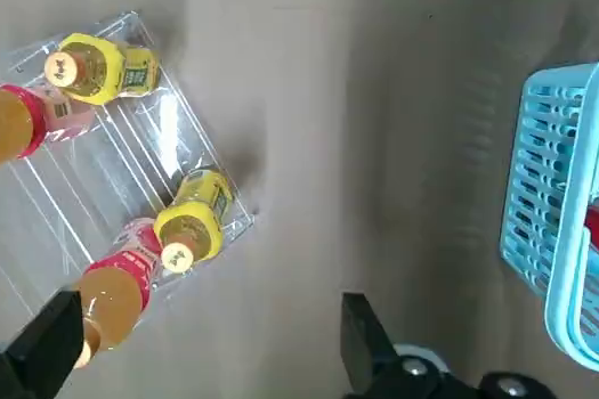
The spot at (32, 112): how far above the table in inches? It's 8.3 inches up.
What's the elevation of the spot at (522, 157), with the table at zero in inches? It's 1.2 inches up.
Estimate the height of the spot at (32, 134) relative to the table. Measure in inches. Its height is 8.4 inches.
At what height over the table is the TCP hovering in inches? The tips are 17.2 inches up.
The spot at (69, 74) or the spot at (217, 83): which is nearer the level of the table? The spot at (217, 83) is lower.
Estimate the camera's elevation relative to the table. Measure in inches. It's 22.8 inches up.
